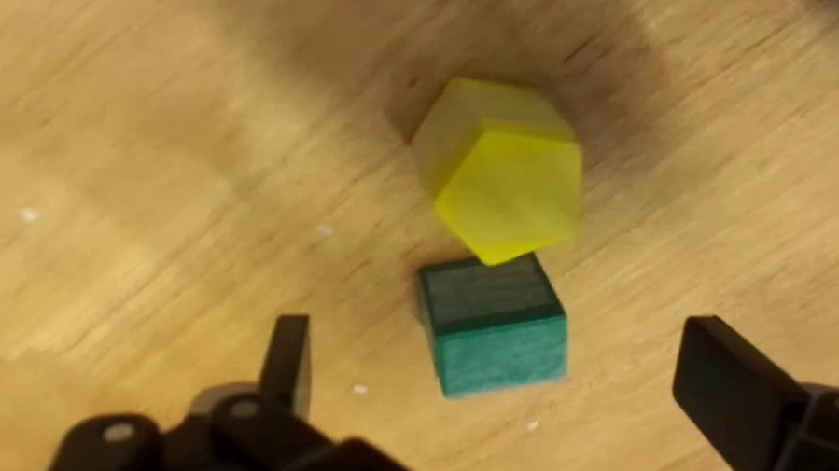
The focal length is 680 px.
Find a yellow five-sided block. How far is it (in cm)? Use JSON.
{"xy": [497, 152], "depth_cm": 16.3}
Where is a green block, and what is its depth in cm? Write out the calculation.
Location: (493, 311)
Opposite edges: (428, 334), (563, 309)
Size in the image = √((563 − 428)² + (334 − 309)²) = 137 px
Real size ≈ 4.1 cm
Distance from the camera = focal length × real size ÷ size in the image = 680 × 4.1 ÷ 137 = 20.4 cm
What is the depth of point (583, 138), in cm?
20.8
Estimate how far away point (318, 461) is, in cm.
9.3
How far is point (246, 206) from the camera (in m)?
0.21
